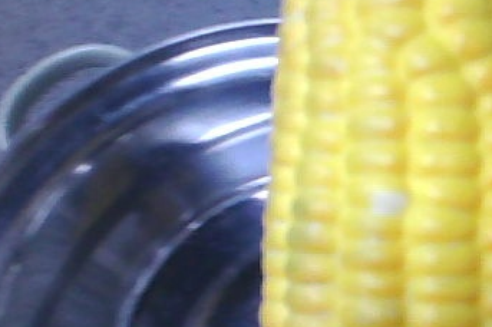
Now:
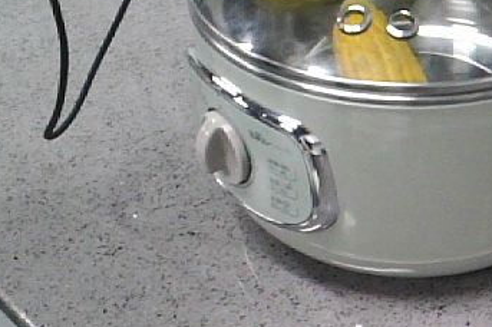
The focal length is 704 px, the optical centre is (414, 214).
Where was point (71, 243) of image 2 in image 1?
out of view
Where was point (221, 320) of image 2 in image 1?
out of view
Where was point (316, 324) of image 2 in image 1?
out of view
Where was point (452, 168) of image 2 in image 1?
out of view
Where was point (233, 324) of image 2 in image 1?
out of view
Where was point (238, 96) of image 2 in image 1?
out of view
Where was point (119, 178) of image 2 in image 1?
out of view
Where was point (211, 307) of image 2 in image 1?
out of view
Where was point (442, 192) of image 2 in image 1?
out of view
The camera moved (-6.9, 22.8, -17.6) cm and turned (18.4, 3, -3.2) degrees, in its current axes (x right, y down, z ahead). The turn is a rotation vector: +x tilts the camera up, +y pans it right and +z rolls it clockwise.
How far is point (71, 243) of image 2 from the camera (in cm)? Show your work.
Match in image 1: out of view, so can't triangulate
Depth by eye ≈ 42.9 cm
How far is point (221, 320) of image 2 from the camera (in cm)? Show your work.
Match in image 1: out of view, so can't triangulate
Depth by eye ≈ 38.7 cm
